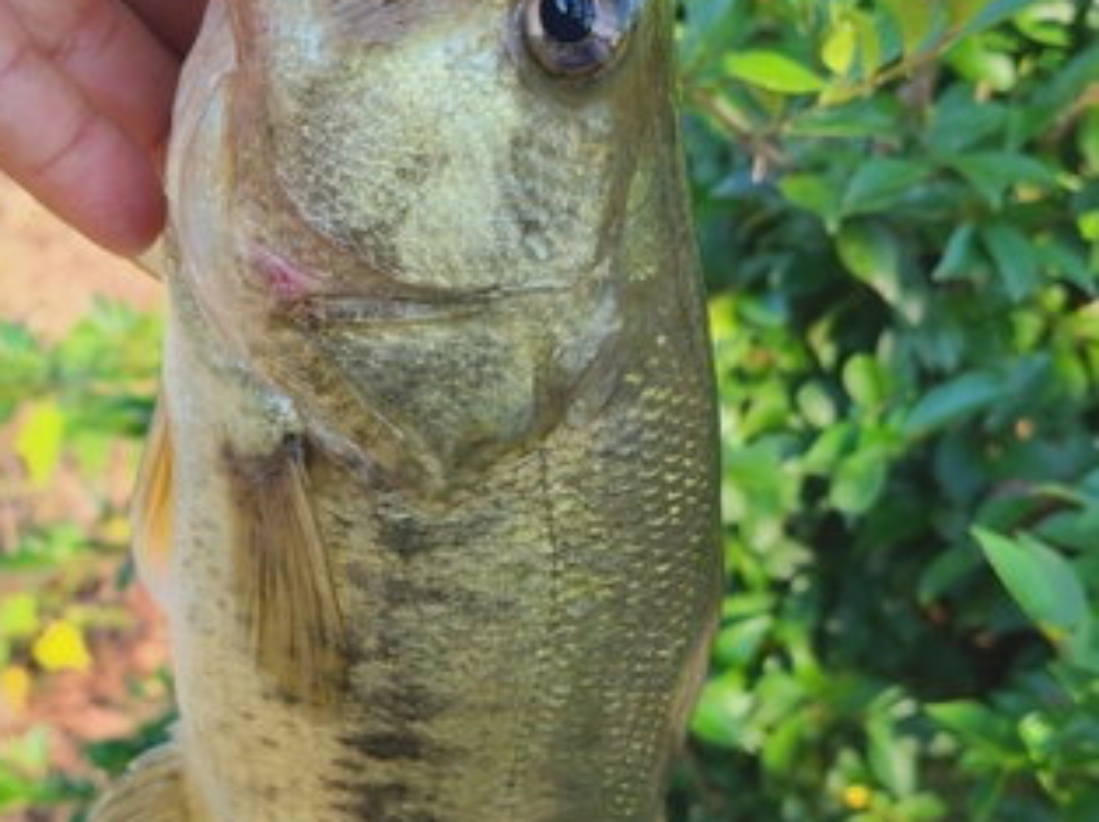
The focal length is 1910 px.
distance from camera to the pectoral fin at (285,575) ... 291 mm
the spot at pixel (512,428) ↔ the pectoral fin at (285,575) distance ... 42 mm
farther-by the spot at pixel (792,404) vs the spot at pixel (390,732) ... 113 mm
